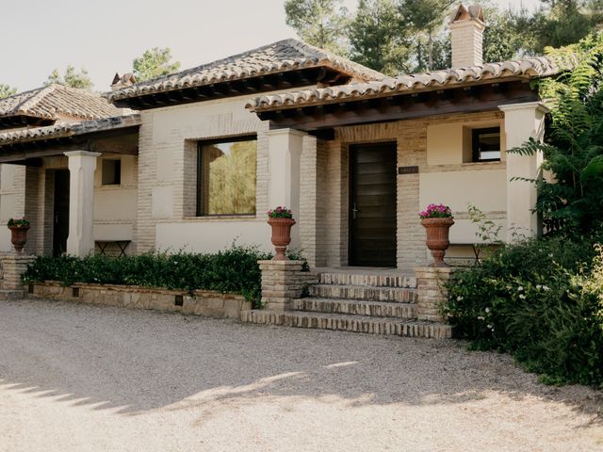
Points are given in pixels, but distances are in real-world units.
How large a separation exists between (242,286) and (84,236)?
4.53m

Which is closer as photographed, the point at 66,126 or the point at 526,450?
the point at 526,450

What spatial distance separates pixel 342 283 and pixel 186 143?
4944mm

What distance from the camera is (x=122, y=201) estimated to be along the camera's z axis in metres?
14.4

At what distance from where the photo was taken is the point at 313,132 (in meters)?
10.6

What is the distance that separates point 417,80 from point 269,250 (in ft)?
14.2

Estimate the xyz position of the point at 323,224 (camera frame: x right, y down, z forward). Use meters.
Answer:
(0.40, -0.03, 11.36)

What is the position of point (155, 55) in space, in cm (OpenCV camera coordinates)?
(-957, -1124, 4134)

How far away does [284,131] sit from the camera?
31.9ft

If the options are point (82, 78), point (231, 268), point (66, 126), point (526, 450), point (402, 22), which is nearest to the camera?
point (526, 450)

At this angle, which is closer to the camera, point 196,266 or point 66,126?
point 196,266

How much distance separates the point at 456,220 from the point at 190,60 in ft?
119

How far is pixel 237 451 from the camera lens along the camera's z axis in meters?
3.76

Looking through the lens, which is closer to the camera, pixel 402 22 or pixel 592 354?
pixel 592 354

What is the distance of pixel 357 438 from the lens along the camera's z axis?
13.2 ft

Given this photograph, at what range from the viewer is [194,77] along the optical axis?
38.5 feet

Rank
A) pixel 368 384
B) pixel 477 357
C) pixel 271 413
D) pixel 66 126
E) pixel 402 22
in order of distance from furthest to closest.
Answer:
1. pixel 402 22
2. pixel 66 126
3. pixel 477 357
4. pixel 368 384
5. pixel 271 413

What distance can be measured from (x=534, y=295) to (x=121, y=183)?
35.0 ft

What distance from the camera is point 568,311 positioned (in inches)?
220

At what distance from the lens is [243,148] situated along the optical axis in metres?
12.2

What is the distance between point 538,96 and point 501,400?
4.43m

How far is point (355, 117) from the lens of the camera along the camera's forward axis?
9266mm

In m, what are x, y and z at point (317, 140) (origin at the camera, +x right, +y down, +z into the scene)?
(0.28, -1.51, 11.16)
